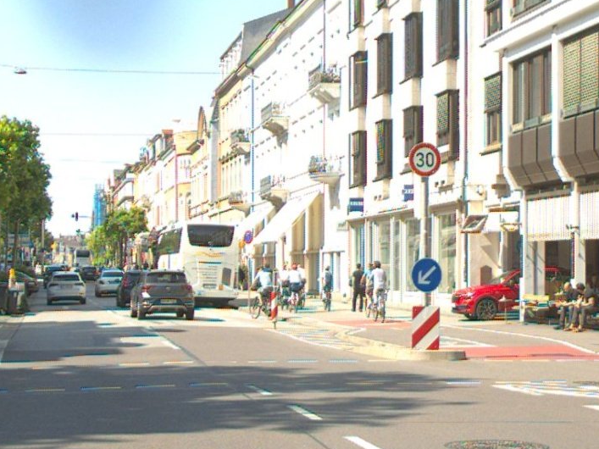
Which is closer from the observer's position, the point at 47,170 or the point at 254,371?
the point at 254,371

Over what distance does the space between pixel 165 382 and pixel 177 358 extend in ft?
15.8

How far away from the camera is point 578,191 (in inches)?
1425

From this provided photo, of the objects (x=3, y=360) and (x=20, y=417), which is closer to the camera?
(x=20, y=417)

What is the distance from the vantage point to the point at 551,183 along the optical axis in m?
38.8

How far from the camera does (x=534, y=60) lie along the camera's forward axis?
39.6m

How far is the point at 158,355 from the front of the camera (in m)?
24.9

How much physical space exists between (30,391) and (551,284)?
24.8 metres

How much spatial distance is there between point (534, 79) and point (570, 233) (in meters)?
5.09

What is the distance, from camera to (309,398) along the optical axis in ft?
52.2

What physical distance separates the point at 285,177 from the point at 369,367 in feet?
184

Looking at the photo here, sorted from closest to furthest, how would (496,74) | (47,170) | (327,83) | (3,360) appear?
(3,360), (496,74), (47,170), (327,83)

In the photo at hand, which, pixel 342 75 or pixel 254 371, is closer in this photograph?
pixel 254 371

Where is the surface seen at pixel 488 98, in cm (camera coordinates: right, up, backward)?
(595, 378, -4292)

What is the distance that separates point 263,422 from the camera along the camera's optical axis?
13402 millimetres

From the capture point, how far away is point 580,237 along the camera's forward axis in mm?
36149

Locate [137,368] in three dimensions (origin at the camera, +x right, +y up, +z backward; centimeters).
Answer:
(-256, -218, -2173)

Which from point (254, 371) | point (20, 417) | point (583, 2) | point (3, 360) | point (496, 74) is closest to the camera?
point (20, 417)

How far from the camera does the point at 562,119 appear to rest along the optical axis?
3617 centimetres

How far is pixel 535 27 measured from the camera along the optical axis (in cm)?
3701

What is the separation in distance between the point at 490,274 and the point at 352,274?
11726mm

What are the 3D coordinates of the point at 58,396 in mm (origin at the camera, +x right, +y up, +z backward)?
(-2985, -2023, -17018)

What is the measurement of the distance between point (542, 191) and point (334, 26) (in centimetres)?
2843
